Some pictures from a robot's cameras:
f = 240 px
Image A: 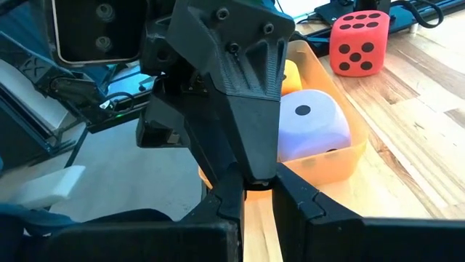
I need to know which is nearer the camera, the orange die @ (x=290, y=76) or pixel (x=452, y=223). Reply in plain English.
Pixel (x=452, y=223) is closest.
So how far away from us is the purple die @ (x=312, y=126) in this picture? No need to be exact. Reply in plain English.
Maybe 24 centimeters.
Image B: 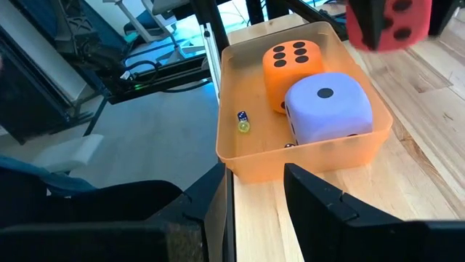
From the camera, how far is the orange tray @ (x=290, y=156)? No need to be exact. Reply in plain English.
Looks like 25 centimeters.
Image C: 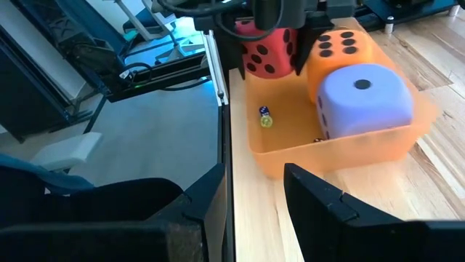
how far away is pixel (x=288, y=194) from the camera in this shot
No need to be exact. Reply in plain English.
Maybe 10 centimeters.
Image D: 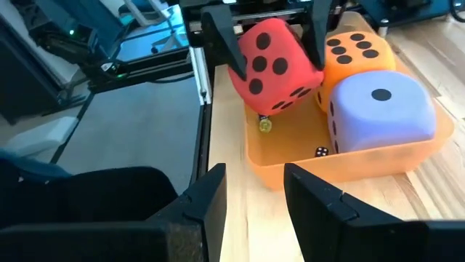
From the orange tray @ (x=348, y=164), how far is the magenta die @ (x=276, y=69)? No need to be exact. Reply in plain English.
~12 centimeters
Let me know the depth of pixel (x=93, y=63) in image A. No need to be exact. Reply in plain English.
13 centimeters, roughly.
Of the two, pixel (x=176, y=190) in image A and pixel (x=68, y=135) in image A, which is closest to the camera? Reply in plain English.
Pixel (x=176, y=190) in image A, I think.
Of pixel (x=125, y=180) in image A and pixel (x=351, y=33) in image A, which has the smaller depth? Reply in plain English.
Pixel (x=351, y=33) in image A is in front.
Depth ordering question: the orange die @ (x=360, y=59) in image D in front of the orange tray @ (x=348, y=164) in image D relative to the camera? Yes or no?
No
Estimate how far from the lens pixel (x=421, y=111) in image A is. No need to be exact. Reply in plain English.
Its depth is about 31 centimeters.
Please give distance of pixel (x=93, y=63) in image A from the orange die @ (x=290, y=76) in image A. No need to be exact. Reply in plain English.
24 centimeters
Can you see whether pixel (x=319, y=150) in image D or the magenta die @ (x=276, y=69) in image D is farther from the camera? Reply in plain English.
Pixel (x=319, y=150) in image D is further away.
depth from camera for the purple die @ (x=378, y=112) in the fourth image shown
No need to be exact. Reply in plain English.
I'd estimate 21 centimeters.
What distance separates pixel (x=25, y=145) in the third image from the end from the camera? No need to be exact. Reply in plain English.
It's about 221 centimeters away.
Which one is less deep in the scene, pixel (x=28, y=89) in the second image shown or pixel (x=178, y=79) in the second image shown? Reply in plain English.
That's pixel (x=178, y=79) in the second image shown.
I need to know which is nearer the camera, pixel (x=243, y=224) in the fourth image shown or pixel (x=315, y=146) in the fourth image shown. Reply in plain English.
Pixel (x=243, y=224) in the fourth image shown is the nearer one.
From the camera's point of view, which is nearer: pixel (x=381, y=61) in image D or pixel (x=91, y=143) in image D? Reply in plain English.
Pixel (x=381, y=61) in image D is nearer the lens.
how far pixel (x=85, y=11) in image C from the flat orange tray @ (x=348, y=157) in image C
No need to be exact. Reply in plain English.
291 centimeters
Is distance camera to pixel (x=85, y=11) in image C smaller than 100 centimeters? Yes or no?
No
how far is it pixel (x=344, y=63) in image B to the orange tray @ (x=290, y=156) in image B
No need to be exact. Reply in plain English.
That's roughly 18 centimeters.
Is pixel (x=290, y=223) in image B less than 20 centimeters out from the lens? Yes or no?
No
